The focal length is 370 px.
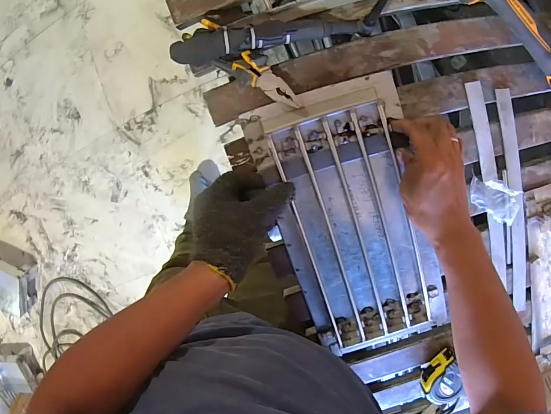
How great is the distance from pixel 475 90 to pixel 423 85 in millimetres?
77

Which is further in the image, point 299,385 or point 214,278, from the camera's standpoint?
point 214,278

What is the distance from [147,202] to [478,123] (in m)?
1.241

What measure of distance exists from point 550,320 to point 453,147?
40.4 cm

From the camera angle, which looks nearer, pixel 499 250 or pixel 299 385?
pixel 299 385

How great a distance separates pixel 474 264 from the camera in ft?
1.241

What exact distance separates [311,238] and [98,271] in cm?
132.3

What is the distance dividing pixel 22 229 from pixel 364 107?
5.567ft

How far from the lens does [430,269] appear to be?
500 mm

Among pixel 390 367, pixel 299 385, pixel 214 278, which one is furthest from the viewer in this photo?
pixel 390 367

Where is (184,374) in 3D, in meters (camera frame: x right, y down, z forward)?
(-0.094, 0.163, 0.335)

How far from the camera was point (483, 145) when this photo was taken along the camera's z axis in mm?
455

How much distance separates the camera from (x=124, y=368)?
0.322 metres

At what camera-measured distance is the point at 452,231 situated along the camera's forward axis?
0.388 meters

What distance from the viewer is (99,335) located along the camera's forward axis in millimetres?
341

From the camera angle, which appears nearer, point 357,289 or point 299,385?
point 299,385

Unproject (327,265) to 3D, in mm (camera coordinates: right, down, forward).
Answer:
(72, 81, 509)

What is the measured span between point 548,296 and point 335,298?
1.254ft

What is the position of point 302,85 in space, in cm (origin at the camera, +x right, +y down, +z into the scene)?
(3.2, -15.6, 45.6)

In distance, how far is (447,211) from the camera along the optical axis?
38.8 cm

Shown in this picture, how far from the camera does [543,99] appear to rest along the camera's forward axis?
1.396 ft

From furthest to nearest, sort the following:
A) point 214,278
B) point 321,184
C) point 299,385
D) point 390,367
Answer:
point 390,367
point 321,184
point 214,278
point 299,385

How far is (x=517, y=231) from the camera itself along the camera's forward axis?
47.6 cm
